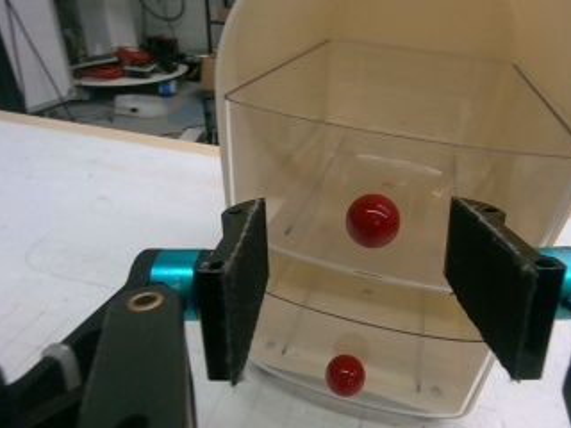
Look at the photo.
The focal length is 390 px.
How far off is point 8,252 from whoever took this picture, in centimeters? It's roughly 31.9 cm from the lens.
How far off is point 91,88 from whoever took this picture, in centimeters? It's roughly 260.0 cm from the lens.
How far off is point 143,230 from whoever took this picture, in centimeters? It's roughly 34.7 cm from the lens.
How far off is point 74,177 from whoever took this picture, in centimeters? It's roughly 42.4 cm from the lens.
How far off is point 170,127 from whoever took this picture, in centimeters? It's roughly 230.2 cm from the lens.
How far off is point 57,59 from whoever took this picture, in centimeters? It's roughly 218.2 cm from the lens.
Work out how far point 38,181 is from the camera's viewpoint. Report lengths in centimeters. I'd estimate 41.7 cm.
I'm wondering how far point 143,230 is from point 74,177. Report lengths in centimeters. Around 13.6 cm.
